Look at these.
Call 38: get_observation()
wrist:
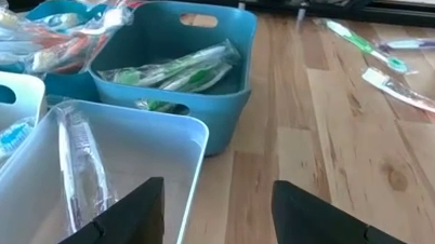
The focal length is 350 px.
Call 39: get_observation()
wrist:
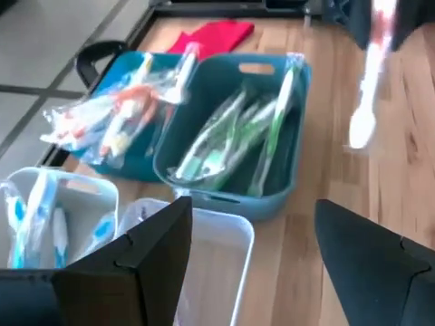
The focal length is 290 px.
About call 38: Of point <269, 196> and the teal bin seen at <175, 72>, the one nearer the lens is point <269, 196>.
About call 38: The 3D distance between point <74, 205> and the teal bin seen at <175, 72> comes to 18.3 centimetres.
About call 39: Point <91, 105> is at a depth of 35.3 centimetres.
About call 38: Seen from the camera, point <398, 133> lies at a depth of 39.3 centimetres.
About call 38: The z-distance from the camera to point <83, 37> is 38.2 centimetres.
